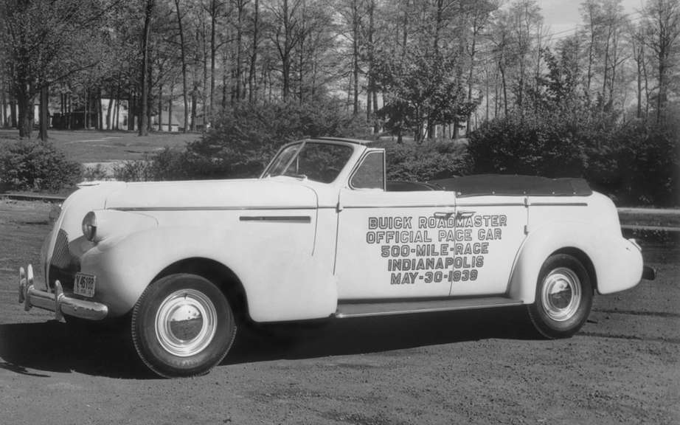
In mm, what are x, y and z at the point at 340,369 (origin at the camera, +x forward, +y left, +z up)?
(5770, -3, -1111)

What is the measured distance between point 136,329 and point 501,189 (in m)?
3.42

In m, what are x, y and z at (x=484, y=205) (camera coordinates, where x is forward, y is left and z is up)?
(6.69, -1.19, 0.06)

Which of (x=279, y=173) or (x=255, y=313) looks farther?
(x=279, y=173)

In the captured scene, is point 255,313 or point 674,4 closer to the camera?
point 255,313

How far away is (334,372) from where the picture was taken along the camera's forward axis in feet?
18.6

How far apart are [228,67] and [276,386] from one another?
177ft

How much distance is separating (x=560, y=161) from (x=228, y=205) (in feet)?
61.9

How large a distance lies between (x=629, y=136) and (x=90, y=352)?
765 inches

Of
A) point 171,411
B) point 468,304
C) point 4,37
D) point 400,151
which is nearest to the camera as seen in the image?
point 171,411

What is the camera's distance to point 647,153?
22422 mm

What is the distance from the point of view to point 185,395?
4965 millimetres

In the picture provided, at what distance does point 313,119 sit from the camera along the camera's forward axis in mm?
20641

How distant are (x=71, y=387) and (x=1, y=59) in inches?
1281

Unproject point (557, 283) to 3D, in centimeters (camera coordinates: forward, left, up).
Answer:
(702, -188, -61)

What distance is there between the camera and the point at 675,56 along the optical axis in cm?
4538

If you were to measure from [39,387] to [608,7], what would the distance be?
2861 centimetres

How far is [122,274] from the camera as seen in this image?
17.1 feet

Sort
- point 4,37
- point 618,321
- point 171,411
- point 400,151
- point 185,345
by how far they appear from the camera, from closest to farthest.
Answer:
point 171,411, point 185,345, point 618,321, point 400,151, point 4,37

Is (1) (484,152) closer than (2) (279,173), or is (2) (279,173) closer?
(2) (279,173)

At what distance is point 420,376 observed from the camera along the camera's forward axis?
556 centimetres

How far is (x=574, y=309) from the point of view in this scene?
7090 millimetres

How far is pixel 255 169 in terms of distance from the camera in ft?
66.3
